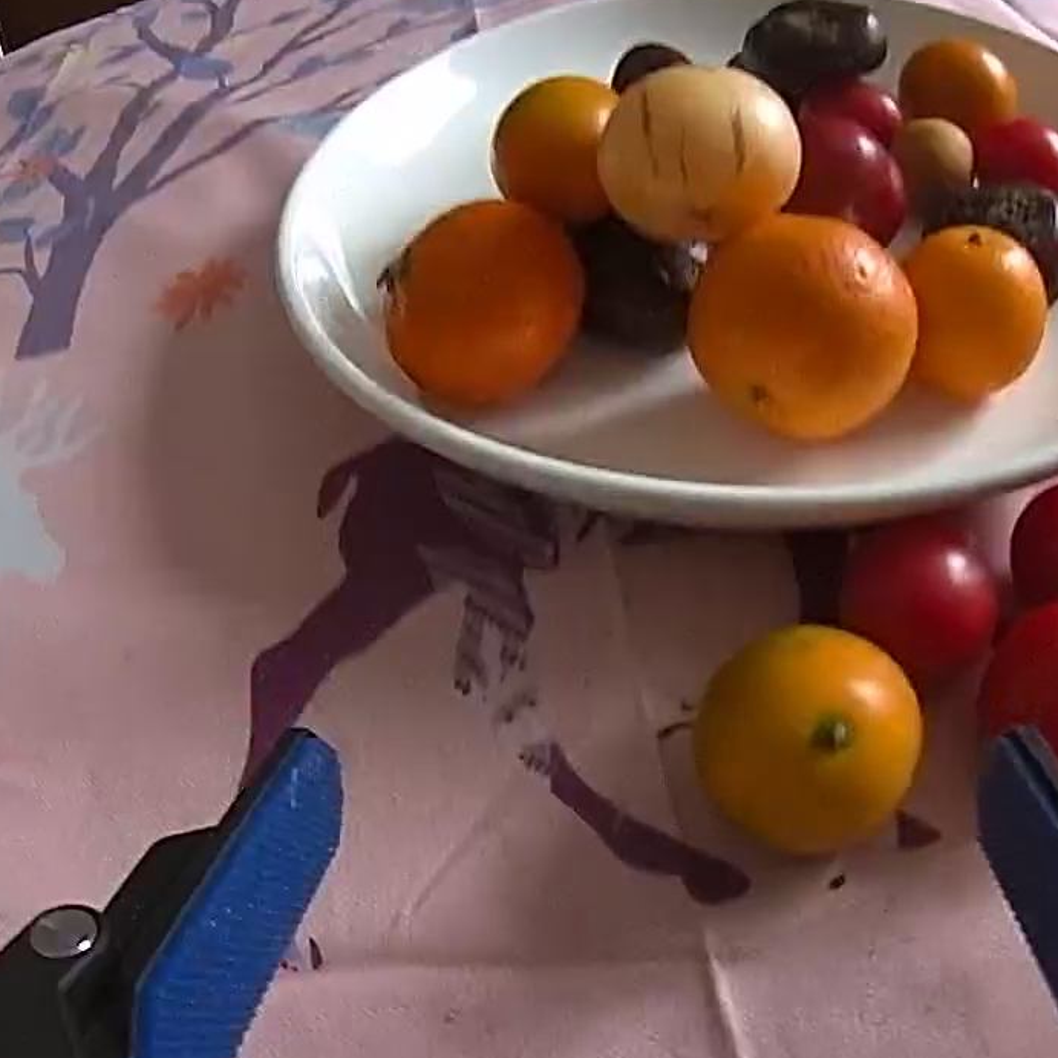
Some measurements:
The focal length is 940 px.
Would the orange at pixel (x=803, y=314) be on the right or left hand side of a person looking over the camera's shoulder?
right
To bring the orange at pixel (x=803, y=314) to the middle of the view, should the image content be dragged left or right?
left
